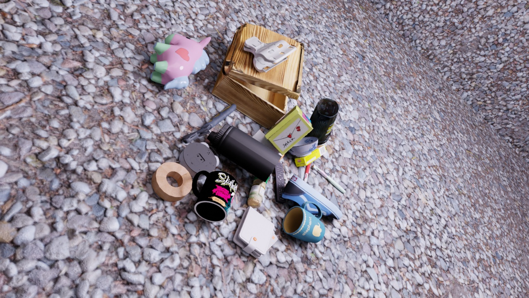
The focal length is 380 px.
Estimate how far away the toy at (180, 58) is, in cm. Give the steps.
Edges: (150, 61), (209, 61)
Physical size parallel to the image plane ~ 17.1 cm
Size in pixels = 209 - 150 = 59 px
Distance = focal length * physical size / size in pixels = 380 * 17.1 / 59 = 110.1 cm
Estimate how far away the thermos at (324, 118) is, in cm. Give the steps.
Edges: (334, 100), (318, 144)
Physical size parallel to the image plane ~ 15.8 cm
Size in pixels = sqrt((334 - 318)**2 + (144 - 100)**2) = 47 px
Distance = focal length * physical size / size in pixels = 380 * 15.8 / 47 = 127.7 cm
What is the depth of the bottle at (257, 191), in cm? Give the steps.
Edges: (261, 180), (253, 207)
Physical size parallel to the image plane ~ 8.0 cm
Size in pixels = sqrt((261 - 253)**2 + (207 - 180)**2) = 28 px
Distance = focal length * physical size / size in pixels = 380 * 8.0 / 28 = 108.6 cm
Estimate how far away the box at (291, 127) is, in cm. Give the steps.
Edges: (272, 144), (305, 116)
Physical size parallel to the image plane ~ 13.2 cm
Size in pixels = sqrt((305 - 272)**2 + (144 - 116)**2) = 43 px
Distance = focal length * physical size / size in pixels = 380 * 13.2 / 43 = 116.7 cm
